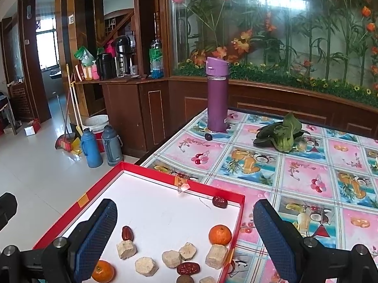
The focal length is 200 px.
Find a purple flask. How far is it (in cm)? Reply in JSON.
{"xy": [217, 95], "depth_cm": 54.9}
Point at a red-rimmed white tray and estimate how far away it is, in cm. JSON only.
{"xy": [155, 174], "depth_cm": 38.2}
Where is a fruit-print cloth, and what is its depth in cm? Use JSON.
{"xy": [333, 187], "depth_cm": 34.7}
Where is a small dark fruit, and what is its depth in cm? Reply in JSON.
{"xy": [208, 137], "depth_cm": 55.1}
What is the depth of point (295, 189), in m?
0.361
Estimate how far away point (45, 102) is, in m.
2.906
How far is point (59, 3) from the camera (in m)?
1.410
